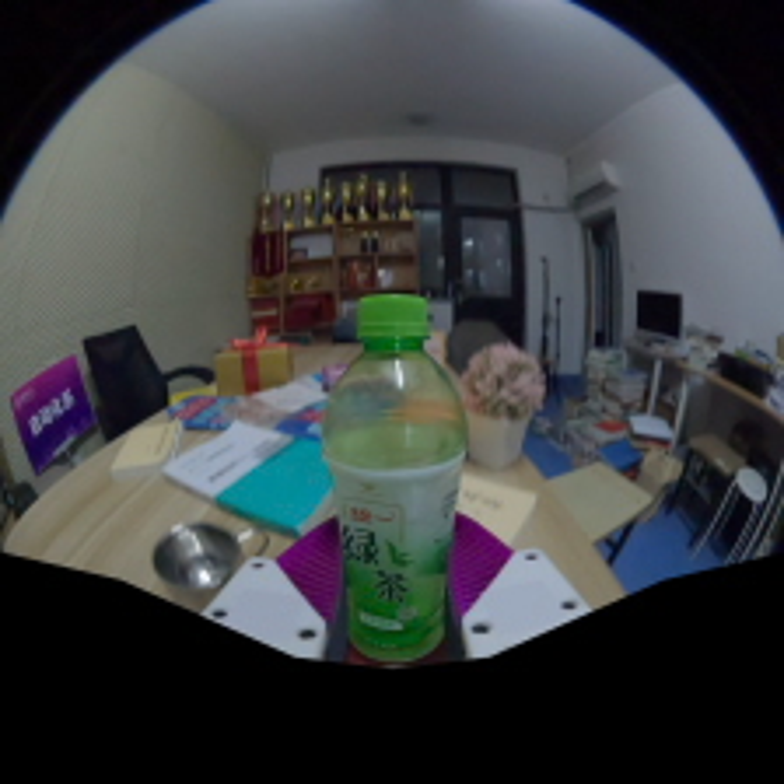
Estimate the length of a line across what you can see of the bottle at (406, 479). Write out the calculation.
True size ≈ 4.3 cm
Endpoints: (334, 479), (460, 479)
Apparent size = 460 − 334 = 126 px
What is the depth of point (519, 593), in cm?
7.1
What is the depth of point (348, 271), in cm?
278.0
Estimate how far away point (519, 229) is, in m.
2.74
